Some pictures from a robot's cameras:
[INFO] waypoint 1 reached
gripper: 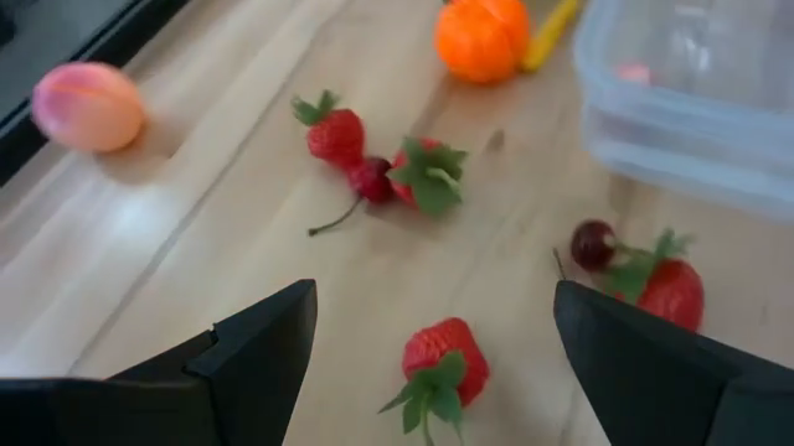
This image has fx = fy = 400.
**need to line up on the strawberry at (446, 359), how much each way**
6 millimeters right, 37 millimeters down.

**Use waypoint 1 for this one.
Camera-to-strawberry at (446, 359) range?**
Around 141 millimeters.

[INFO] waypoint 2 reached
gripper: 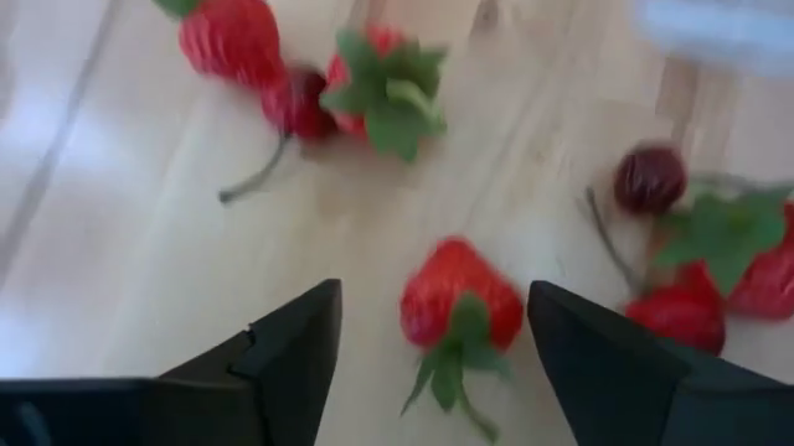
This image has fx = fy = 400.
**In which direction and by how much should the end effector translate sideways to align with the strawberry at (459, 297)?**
5 millimeters right.

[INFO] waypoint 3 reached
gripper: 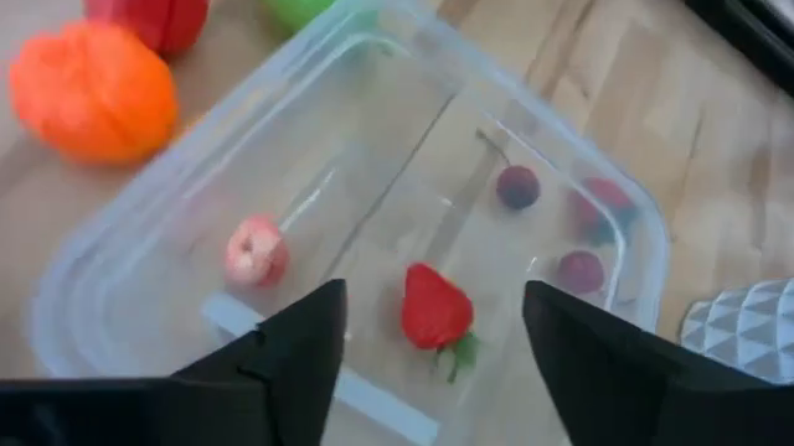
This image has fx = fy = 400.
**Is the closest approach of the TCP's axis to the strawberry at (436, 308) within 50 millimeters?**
Yep.

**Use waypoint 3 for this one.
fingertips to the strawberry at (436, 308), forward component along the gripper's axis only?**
Around 50 millimeters.

